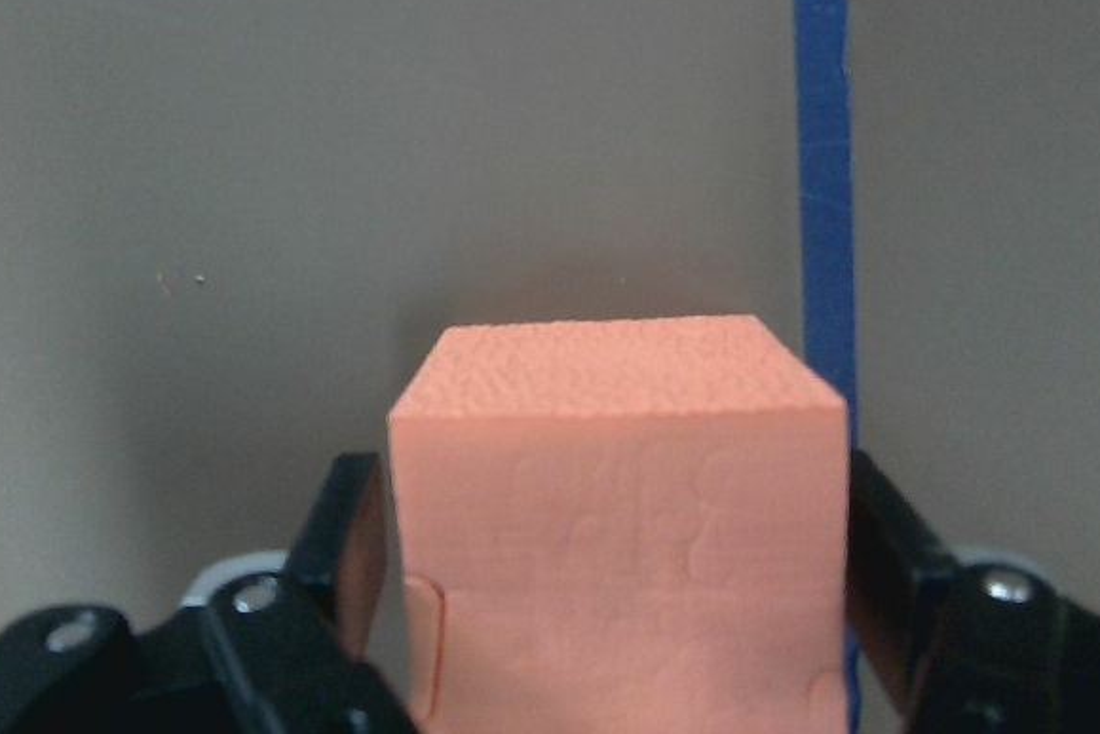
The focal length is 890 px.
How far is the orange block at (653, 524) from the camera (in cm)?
11.6
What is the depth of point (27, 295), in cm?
17.6
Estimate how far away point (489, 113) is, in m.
0.168
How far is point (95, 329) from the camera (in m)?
0.177
